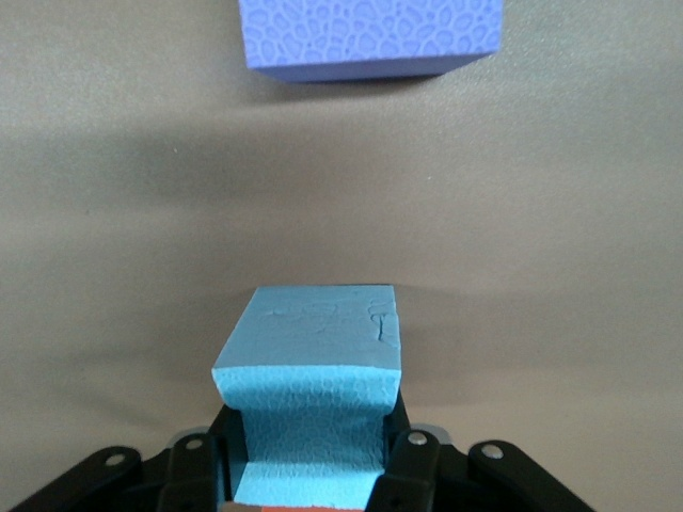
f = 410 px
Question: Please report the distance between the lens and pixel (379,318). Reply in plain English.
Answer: Pixel (379,318) appears at a camera distance of 6.0 in.

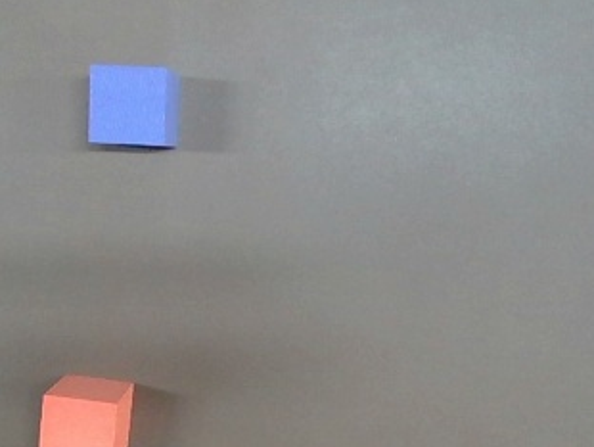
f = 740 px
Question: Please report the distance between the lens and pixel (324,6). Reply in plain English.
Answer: Pixel (324,6) appears at a camera distance of 24.3 in.

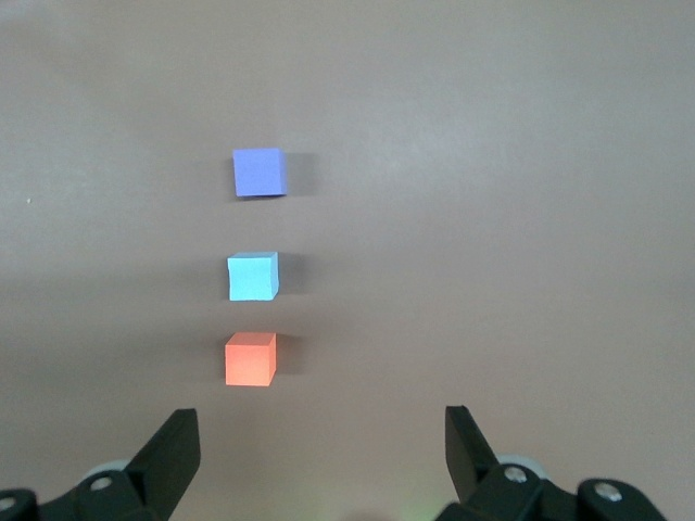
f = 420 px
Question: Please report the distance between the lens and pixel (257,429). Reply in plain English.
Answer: Pixel (257,429) appears at a camera distance of 26.8 in.

